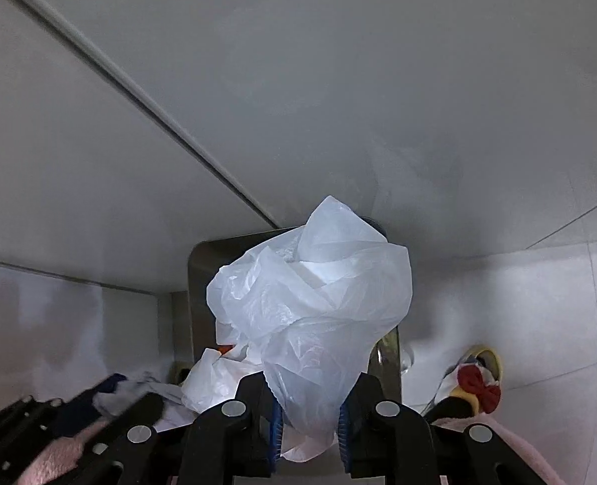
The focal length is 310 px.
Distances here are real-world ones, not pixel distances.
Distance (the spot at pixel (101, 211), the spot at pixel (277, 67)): 17.7 cm.
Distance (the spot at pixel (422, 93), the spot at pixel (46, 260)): 42.5 cm.
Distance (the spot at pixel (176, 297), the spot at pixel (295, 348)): 65.3 cm.
